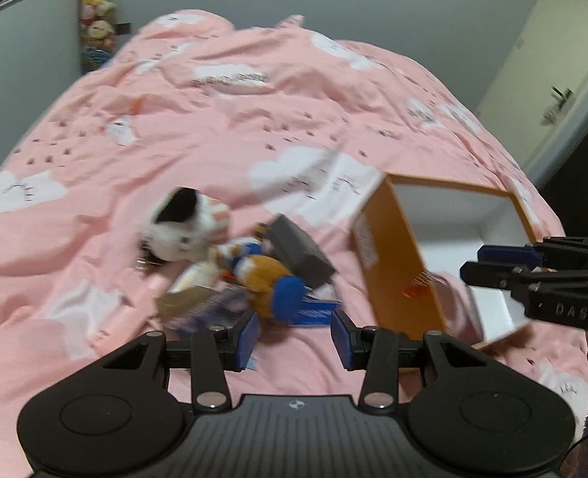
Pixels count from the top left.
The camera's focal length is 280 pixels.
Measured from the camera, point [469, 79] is 1.887 m away.
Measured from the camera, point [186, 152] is 0.426 m away.
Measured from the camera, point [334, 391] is 0.275 m away.
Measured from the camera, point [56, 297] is 0.242 m away.
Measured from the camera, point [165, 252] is 0.296 m away.
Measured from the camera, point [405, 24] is 1.556 m away.
